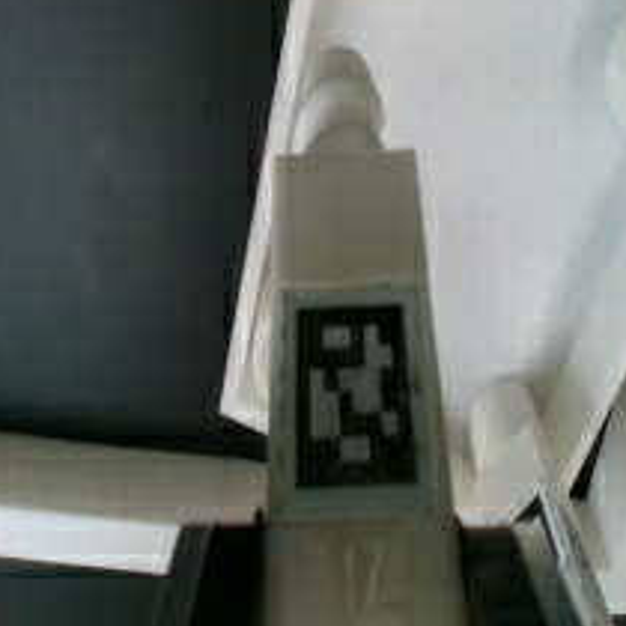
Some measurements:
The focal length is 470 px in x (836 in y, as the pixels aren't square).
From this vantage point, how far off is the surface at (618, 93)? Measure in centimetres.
20.3 centimetres
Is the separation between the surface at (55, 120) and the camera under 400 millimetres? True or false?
true
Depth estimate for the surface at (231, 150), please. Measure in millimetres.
208 millimetres
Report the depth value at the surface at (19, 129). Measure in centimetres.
20.3 centimetres
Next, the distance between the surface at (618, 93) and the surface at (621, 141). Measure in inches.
0.7 inches
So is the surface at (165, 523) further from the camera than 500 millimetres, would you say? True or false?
false
